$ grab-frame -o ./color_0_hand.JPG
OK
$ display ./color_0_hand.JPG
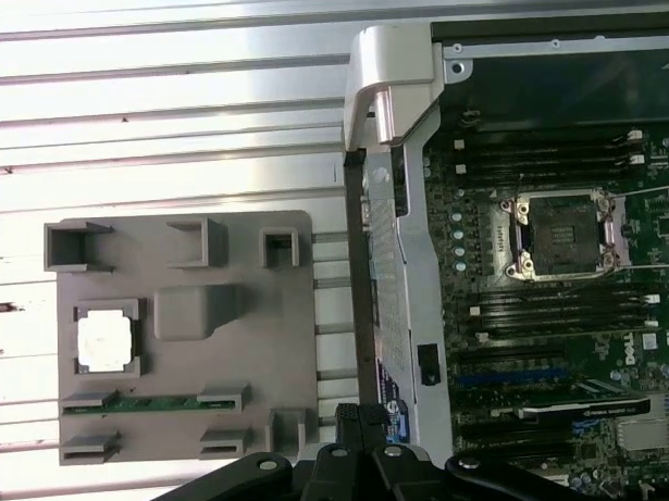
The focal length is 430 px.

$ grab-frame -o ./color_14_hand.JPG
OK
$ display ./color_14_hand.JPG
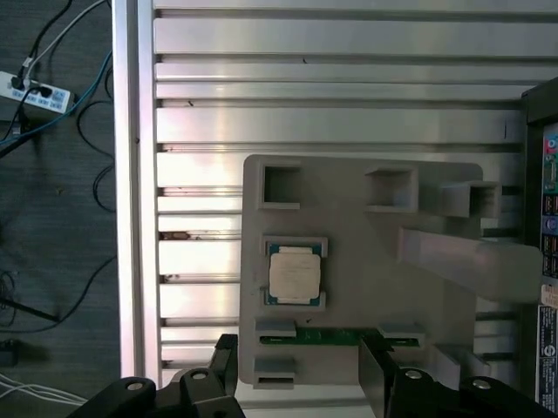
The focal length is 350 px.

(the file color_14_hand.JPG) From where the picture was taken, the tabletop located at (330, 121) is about 0.312 m away.
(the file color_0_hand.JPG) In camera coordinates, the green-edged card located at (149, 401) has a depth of 0.349 m.
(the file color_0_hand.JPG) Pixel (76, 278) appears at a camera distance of 0.362 m.
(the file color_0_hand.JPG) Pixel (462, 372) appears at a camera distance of 0.355 m.
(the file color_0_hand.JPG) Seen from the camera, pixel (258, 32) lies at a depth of 0.386 m.
